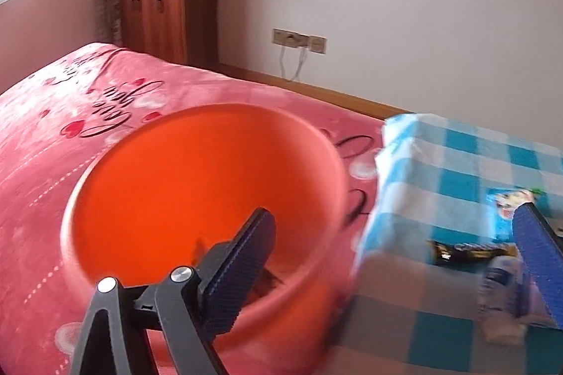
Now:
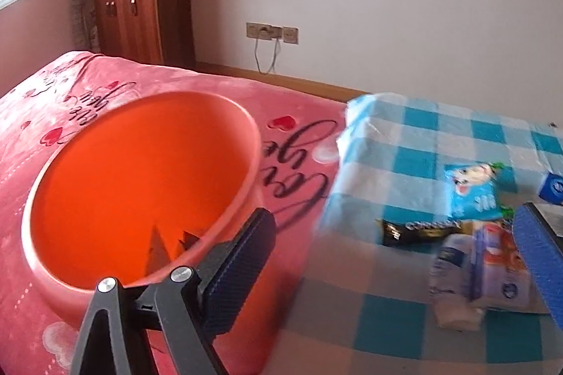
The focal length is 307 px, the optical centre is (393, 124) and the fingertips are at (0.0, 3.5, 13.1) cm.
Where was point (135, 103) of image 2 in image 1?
[186, 114]
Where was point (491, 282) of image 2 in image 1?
[537, 301]
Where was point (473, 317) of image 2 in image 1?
[517, 332]
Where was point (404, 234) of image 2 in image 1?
[454, 255]
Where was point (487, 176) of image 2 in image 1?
[528, 201]
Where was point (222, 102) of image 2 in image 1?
[272, 117]
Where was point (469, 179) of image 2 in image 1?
[511, 203]
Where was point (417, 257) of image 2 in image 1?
[465, 276]
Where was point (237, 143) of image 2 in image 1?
[285, 157]
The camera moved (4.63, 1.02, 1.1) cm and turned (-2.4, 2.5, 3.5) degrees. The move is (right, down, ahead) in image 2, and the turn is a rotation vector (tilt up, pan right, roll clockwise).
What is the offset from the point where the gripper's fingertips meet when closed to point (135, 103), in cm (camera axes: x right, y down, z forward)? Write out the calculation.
In image 1: (186, 114)
Lens distortion: too large to triangulate
Estimated depth: about 21.4 cm
Right of the camera: about -24.6 cm
Down from the camera: about -2.0 cm
Offset = (right, down, depth) - fingertips = (-24.6, -2.0, 21.4) - (0.0, 3.5, 13.1) = (-24.6, -5.5, 8.3) cm
Between the fingers? no
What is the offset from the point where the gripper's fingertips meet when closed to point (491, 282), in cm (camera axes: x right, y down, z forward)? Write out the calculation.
In image 1: (537, 301)
Lens distortion: too large to triangulate
Estimated depth: about 21.3 cm
Right of the camera: about 7.8 cm
Down from the camera: about 12.6 cm
Offset = (right, down, depth) - fingertips = (7.8, 12.6, 21.3) - (0.0, 3.5, 13.1) = (7.8, 9.1, 8.2) cm
Between the fingers? no
